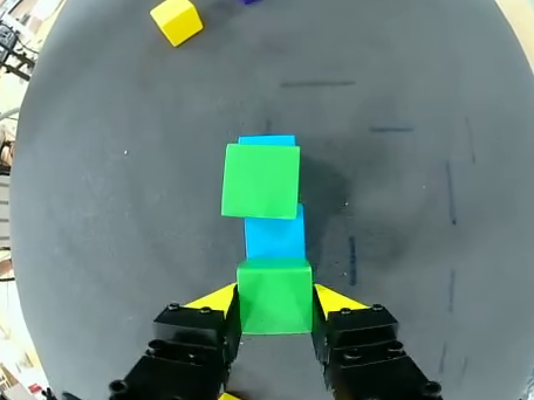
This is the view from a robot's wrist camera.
(1) width check, the green cube at (260,176) vs 2 inches: is it wider
Solution: No
(2) Distance of the green cube at (260,176) from the lens, in inches? Leave out the unit.
Solution: 3.8
(3) I want to know how far the yellow cube at (177,18) is from the camera. Use inches. Leave out the unit.
Solution: 5.4
